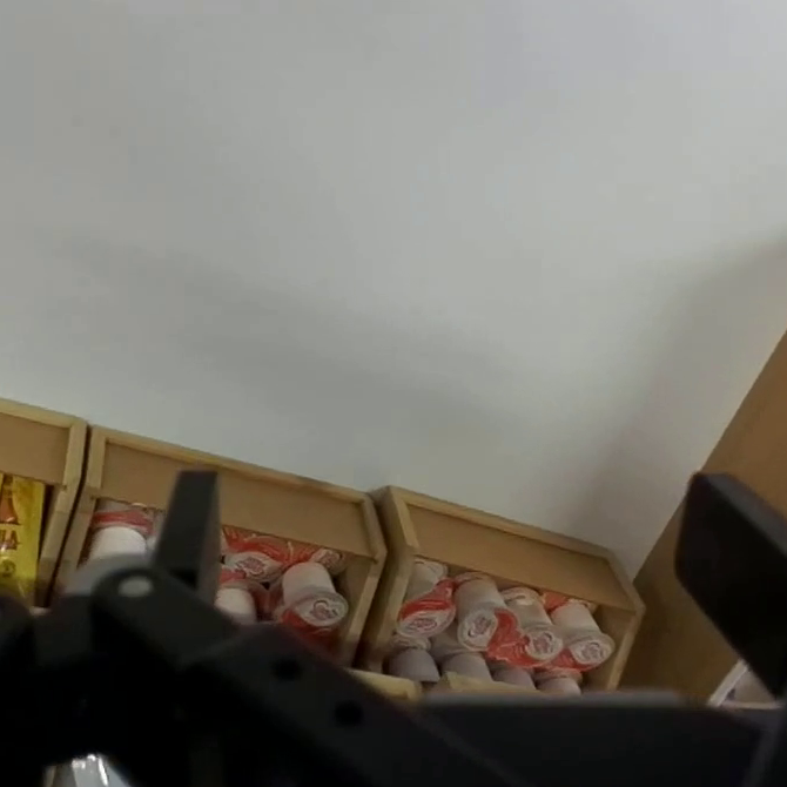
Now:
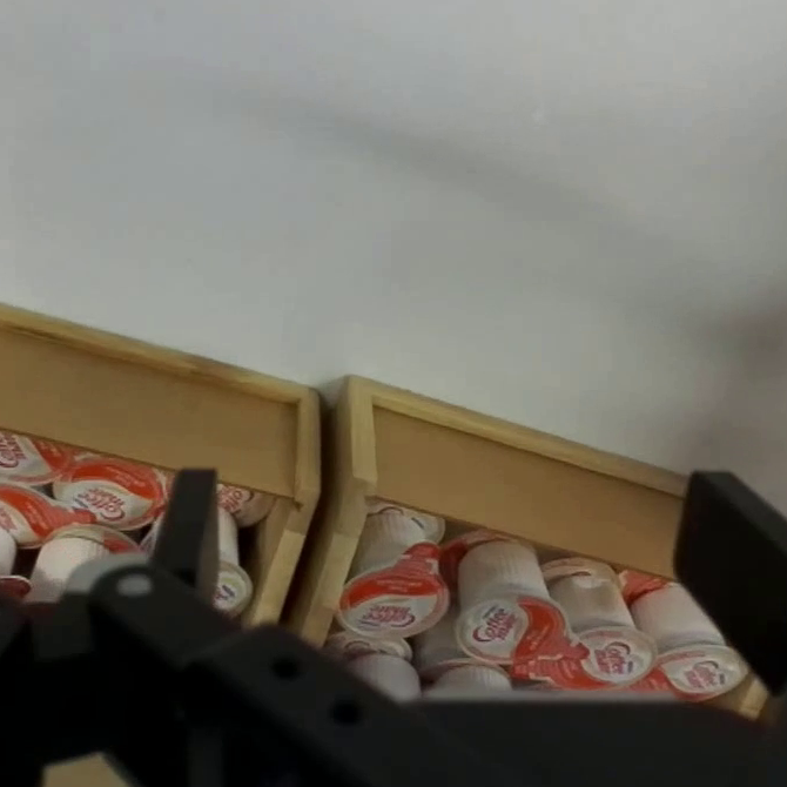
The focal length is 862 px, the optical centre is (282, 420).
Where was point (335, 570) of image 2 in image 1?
[397, 597]
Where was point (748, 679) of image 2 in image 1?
[620, 654]
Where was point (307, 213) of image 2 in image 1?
[377, 402]
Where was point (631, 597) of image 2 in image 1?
[549, 609]
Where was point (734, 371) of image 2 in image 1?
[596, 479]
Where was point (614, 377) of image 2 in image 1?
[533, 483]
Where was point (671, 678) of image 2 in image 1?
[573, 654]
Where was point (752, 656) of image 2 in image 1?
on the gripper
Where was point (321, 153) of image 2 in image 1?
[388, 373]
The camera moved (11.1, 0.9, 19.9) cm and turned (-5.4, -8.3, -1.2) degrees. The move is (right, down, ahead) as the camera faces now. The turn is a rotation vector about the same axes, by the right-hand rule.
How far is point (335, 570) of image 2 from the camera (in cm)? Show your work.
In image 1: (397, 597)
Lens distortion: small
Corrected for the turn = (397, 597) rotated by (5.4, 8.3, 1.2) degrees = (522, 521)
Parallax in x = 522 − 335 = 187 px
Pixels from centre = 522 − 282 = 240 px
Depth = (focal length × move right − pixels from centre × move ahead) ÷ parallax = (862 × 11.1 − 240 × 19.9) ÷ 187 = (9568.2 − 4776) ÷ 187 = 4792.2 ÷ 187 = 25.6 cm
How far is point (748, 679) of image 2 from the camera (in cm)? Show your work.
In image 1: (620, 654)
Lens distortion: small
Corrected for the turn = (620, 654) rotated by (5.4, 8.3, 1.2) degrees = (760, 590)
Parallax in y = 590 − 679 = -89 px
Pixels from centre = 590 − 420 = 170 px
Depth = (focal length × move down − pixels from centre × move ahead) ÷ parallax = (862 × 0.9 − 170 × 19.9) ÷ (-89) = (775.8 − 3383) ÷ (-89) = -2607.2 ÷ (-89) = 29.3 cm
